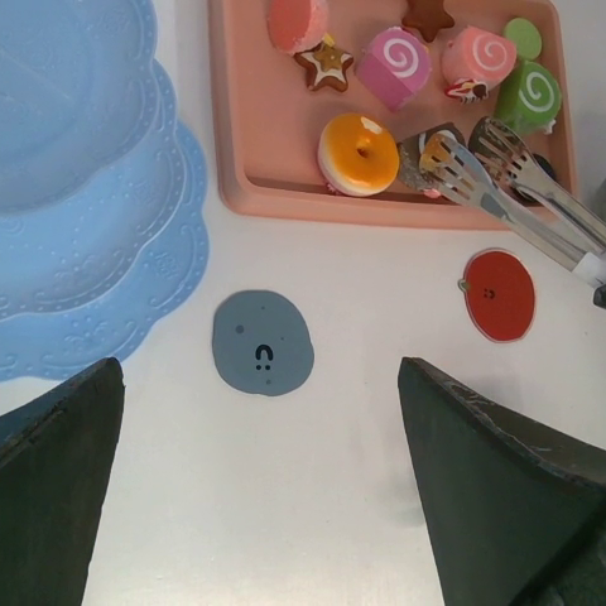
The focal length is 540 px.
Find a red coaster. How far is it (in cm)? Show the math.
Pixel: (496, 284)
Edges: (485, 251), (515, 340)
Span in pixels = √((515 − 485)² + (340 − 251)²) = 94 px
Physical span ≈ 8.8 cm
Depth = focal length × physical span ÷ span in pixels = 540 × 8.8 ÷ 94 = 50.6 cm
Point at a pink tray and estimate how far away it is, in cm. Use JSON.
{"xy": [273, 116], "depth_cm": 45.8}
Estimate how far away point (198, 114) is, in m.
0.46
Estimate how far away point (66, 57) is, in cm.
23.0
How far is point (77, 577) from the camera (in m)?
0.11
